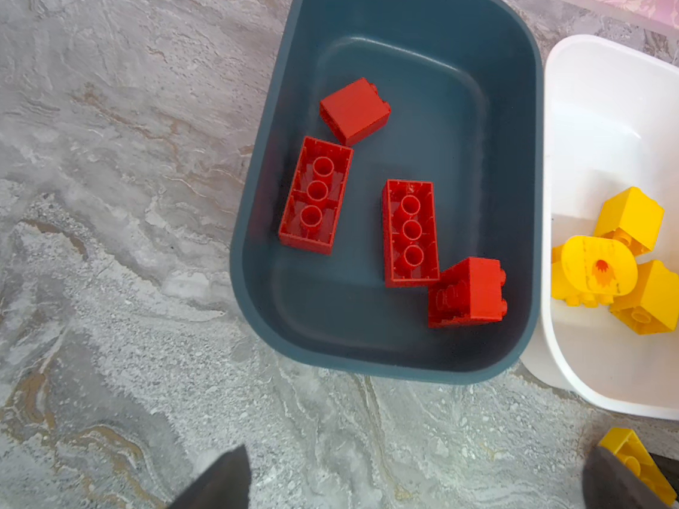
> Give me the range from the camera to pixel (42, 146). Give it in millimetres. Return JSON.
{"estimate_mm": 273}
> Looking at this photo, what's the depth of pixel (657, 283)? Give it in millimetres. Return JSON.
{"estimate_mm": 255}
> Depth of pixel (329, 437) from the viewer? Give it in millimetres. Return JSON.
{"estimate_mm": 248}
